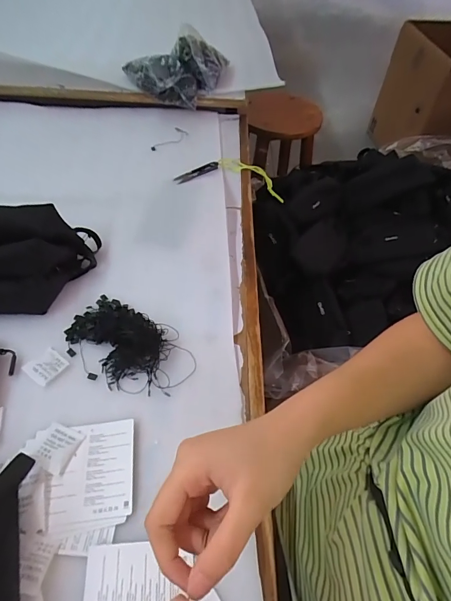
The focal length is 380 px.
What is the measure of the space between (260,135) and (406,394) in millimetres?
1037

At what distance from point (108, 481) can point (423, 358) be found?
314mm

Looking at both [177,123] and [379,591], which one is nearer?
[379,591]

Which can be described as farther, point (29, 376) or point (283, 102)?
point (283, 102)

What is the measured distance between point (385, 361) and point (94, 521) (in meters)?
0.297

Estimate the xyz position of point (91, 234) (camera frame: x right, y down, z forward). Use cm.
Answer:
(-19.7, -9.7, 55.0)

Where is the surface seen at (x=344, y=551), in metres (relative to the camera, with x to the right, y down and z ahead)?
(0.095, 0.200, 0.298)

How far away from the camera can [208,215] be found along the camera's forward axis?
61.9 cm

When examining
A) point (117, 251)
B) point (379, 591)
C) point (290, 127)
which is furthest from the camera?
point (290, 127)

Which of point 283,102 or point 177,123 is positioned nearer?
point 177,123

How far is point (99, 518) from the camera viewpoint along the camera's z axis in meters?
0.341

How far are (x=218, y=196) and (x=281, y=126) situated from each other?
62.8 cm

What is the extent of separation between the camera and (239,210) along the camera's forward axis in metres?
0.641

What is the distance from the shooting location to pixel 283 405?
0.294 meters

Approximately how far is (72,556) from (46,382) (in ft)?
0.576

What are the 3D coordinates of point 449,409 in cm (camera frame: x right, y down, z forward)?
(15.7, 7.6, 26.2)

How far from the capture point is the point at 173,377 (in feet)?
1.419

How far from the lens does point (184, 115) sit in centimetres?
80.4

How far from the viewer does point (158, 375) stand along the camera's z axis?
0.433 metres

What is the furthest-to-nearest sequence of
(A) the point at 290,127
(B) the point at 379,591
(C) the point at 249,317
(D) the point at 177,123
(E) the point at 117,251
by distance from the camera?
(A) the point at 290,127 → (D) the point at 177,123 → (E) the point at 117,251 → (C) the point at 249,317 → (B) the point at 379,591

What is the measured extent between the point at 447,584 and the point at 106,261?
1.621ft

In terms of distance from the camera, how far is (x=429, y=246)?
2.723 ft

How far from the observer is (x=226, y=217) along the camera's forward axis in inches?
24.52
